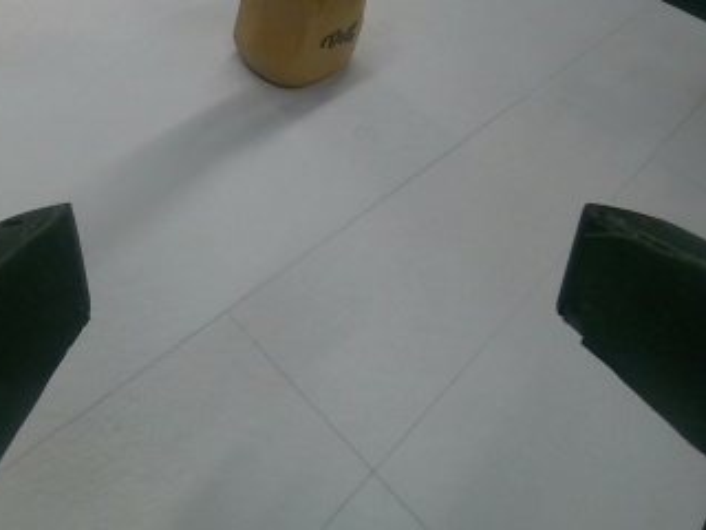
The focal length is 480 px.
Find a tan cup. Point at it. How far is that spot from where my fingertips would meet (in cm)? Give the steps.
Where the fingertips would meet: at (314, 244), depth ≈ 10.8 cm
Tan cup: at (294, 34), depth ≈ 28.3 cm
Ahead = object depth - fingertip depth = 28.3 - 10.8 = 17.5 cm
Right of the fingertips ≈ -0.4 cm
Down from the fingertips ≈ -13.2 cm
Distance = √(ahead² + right² + down²) = √(17.5² + (-0.4)² + (-13.2)²) = 21.9 cm
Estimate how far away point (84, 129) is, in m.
0.271
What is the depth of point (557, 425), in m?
0.213
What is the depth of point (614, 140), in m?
0.338
